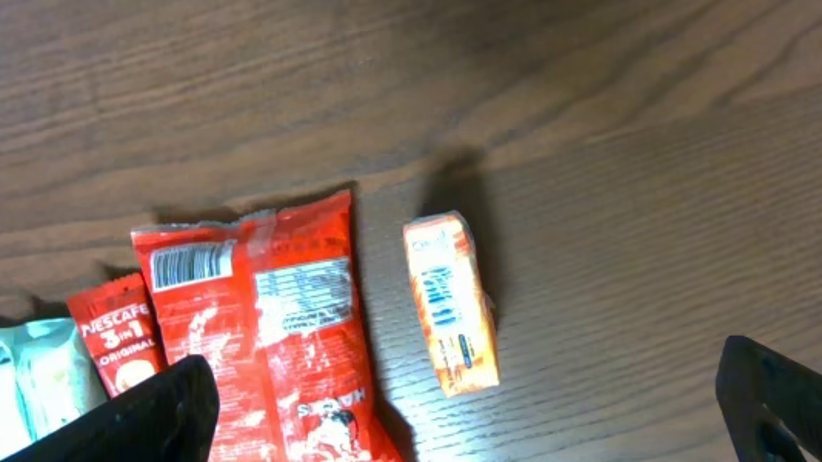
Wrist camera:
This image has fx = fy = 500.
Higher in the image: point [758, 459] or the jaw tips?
the jaw tips
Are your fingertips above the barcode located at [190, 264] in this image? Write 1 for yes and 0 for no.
0
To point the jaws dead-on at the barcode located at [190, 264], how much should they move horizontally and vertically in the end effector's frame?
12.7 cm to the left, 5.2 cm down
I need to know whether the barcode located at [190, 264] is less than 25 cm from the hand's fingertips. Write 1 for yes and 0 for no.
1
